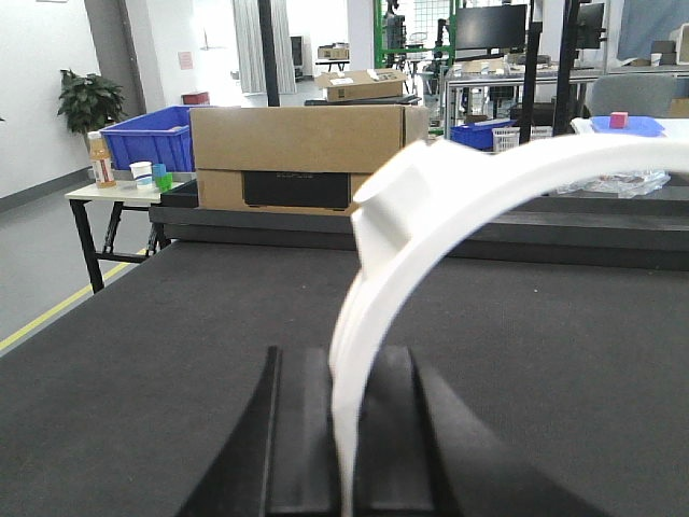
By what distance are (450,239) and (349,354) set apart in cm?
2.6

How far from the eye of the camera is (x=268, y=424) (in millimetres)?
85

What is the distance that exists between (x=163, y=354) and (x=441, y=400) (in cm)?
77.5

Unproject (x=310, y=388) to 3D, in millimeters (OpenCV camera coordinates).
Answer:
(-5, 26, 93)

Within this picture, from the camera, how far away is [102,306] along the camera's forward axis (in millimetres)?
960

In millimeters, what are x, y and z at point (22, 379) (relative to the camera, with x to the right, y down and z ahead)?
(-455, 199, 760)

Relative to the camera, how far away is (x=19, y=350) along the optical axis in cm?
80.8

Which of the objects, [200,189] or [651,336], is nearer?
[651,336]

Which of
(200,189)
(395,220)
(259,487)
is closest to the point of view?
(259,487)

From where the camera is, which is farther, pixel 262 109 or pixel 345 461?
pixel 262 109

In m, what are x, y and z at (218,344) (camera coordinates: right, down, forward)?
(-0.190, 0.160, 0.815)

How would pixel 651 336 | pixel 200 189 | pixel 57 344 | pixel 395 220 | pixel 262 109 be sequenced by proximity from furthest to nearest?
1. pixel 200 189
2. pixel 262 109
3. pixel 57 344
4. pixel 651 336
5. pixel 395 220

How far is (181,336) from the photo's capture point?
2.763ft

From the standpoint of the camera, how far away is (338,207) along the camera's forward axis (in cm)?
112.5

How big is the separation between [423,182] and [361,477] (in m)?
0.048

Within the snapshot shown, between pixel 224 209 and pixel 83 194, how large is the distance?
895 mm

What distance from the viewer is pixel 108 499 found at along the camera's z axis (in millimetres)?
546

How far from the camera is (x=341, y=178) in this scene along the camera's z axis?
3.613 ft

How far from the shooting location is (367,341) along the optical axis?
0.289ft

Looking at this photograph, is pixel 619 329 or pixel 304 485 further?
pixel 619 329

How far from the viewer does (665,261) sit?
3.102 feet

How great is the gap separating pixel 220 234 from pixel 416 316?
549mm

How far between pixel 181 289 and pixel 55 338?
0.730ft
